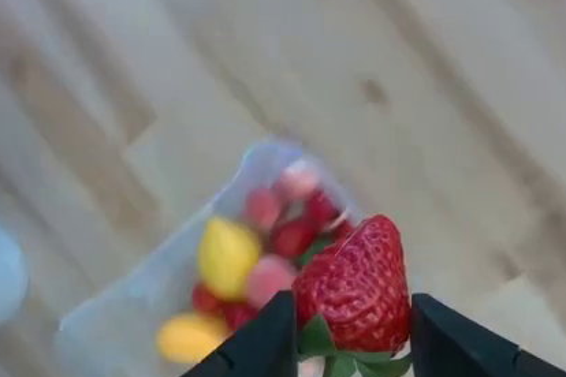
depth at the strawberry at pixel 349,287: 11 cm.
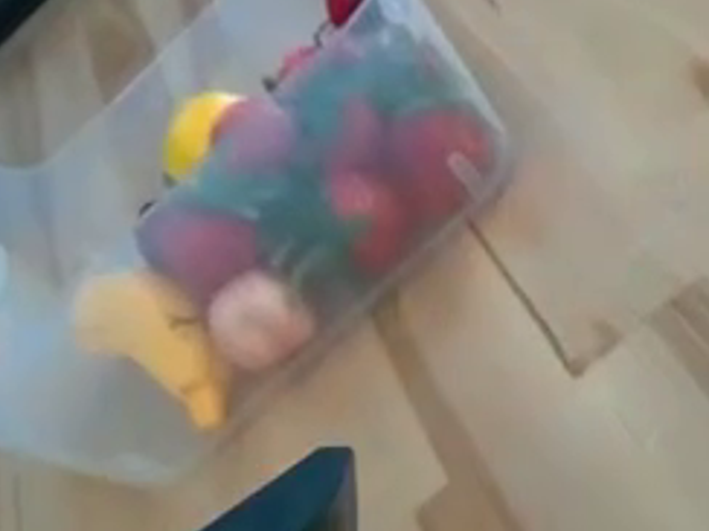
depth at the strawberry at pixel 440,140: 29 cm.
